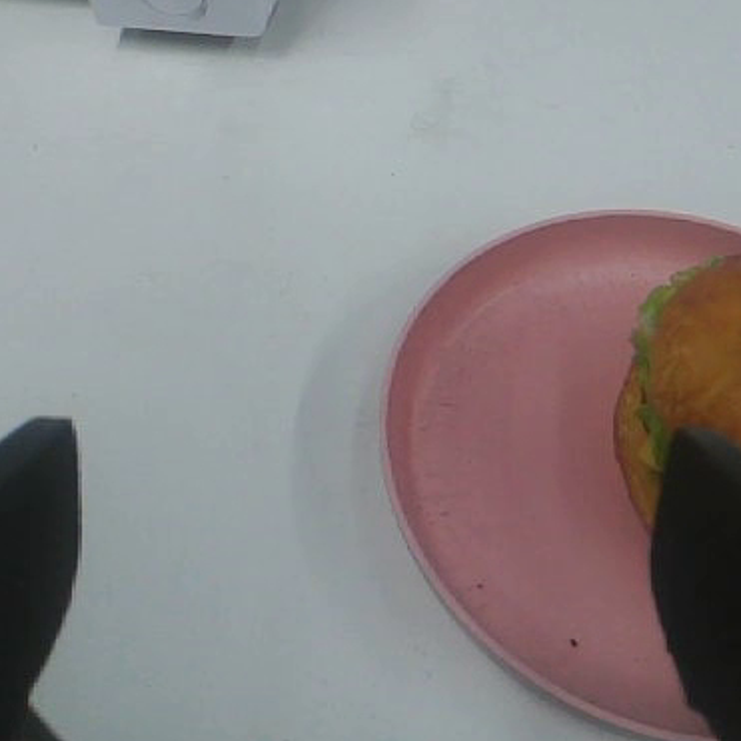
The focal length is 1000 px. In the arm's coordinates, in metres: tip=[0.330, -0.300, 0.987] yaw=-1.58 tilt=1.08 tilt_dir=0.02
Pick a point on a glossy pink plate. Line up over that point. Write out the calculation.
Glossy pink plate: at (506, 430)
Where the gripper would land: below the picture
Gap right in the picture ≈ 0.040 m
Gap up in the picture ≈ 0.145 m
Picture right, in the arm's axes = (cos(yaw), sin(yaw)) = (cos(-1.58), sin(-1.58)) = (-0.009, -1.000)
Picture up, in the arm's axes = (-sin(yaw), cos(yaw)) = (1.000, -0.009)
Move = gap right × picture right + gap up × picture up = 0.040 × (-0.009, -1.000) + 0.145 × (1.000, -0.009) = (0.145, -0.041) m
Goal = tip + move = (0.330, -0.300) + (0.145, -0.041) = (0.475, -0.341) m
Length of the move = √(0.145² + (-0.041)²) = 0.151 m
Lined up already (within 0.02 m)? 0.151 ≥ 0.02, so no
